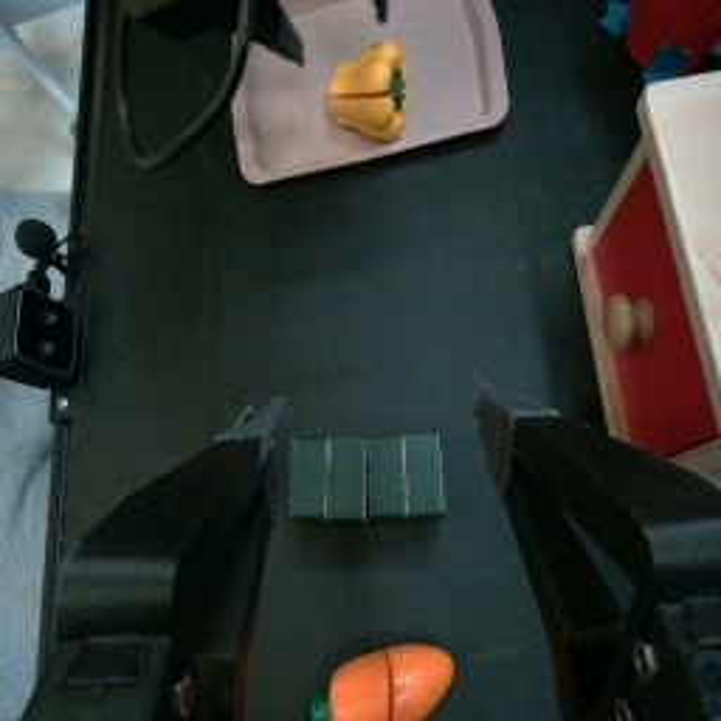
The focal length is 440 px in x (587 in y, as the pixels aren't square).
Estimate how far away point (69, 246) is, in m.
0.35
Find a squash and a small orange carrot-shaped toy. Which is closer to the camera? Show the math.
Squash: pixel (367, 88), depth ~ 33.6 cm
Small orange carrot-shaped toy: pixel (387, 688), depth ~ 22.6 cm
Compare the depths: 22.6 < 33.6
Answer: small orange carrot-shaped toy
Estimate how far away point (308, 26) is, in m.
0.40
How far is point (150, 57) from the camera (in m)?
0.41
